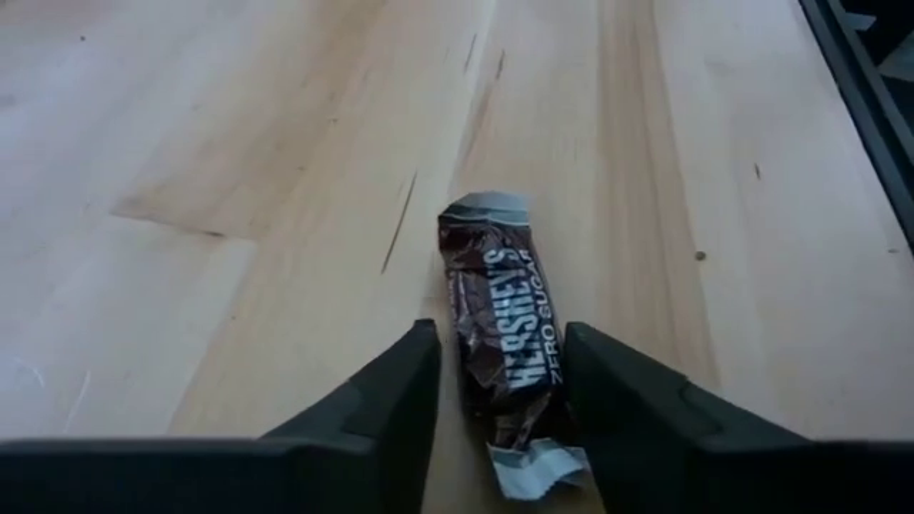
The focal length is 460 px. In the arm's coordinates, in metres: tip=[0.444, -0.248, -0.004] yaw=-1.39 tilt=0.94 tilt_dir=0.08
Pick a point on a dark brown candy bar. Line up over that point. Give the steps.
Dark brown candy bar: at (503, 321)
Going straight down, the gripper lands at: (503, 341)
Error right in the picture ≈ -0.004 m
Error up in the picture ≈ -0.003 m
Picture right, in the arm's axes = (cos(yaw), sin(yaw)) = (cos(-1.39), sin(-1.39)) = (0.180, -0.984)
Picture up, in the arm's axes = (-sin(yaw), cos(yaw)) = (0.984, 0.180)
Move = error right · picture right + error up · picture up = -0.004 · (0.180, -0.984) + (-0.003) · (0.984, 0.180) = (-0.004, 0.003) m
Goal = tip + move = (0.444, -0.248) + (-0.004, 0.003) = (0.440, -0.245) m
Length of the move = √((-0.004)² + 0.003²) = 0.005 m
Lined up already (within 0.02 m)? 0.005 < 0.02, so yes
